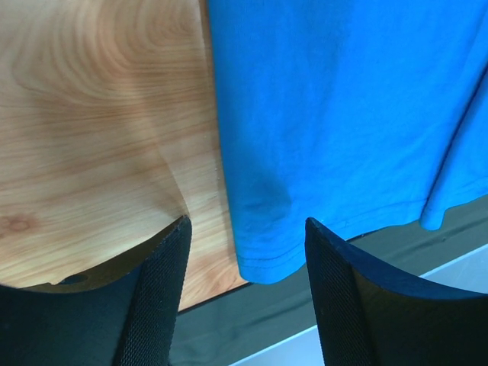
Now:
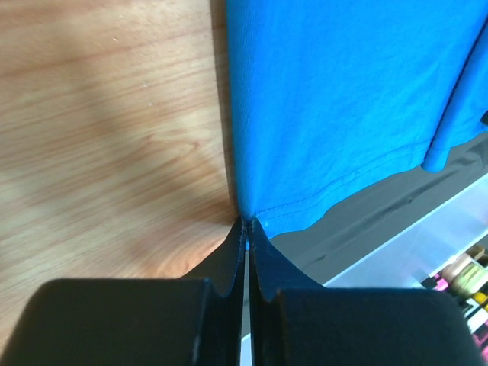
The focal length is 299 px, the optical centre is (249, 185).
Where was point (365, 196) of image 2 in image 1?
[384, 234]
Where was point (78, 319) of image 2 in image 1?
on the gripper
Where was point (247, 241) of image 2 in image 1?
on the gripper
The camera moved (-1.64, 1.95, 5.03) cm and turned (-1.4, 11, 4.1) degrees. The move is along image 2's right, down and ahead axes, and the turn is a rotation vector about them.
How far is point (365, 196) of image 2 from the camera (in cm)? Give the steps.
Same point in image 1: (384, 234)
Lens distortion: small
Without the rotation = (384, 234) rotated by (1.4, -11, -4.1) degrees = (322, 216)
Parallax in x = 322 - 365 = -43 px
Pixels from centre = 322 - 249 = 73 px
Depth = (focal length * move right - pixels from centre * move ahead) / parallax = (299 * (-1.64) - 73 * 5.03) / (-43) = (-490.36 - 367.19) / (-43) = -857.55 / (-43) = 19.9 cm
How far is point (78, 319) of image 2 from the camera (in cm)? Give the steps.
Same point in image 1: it moves with the camera, so can't triangulate
Depth: about 3.1 cm
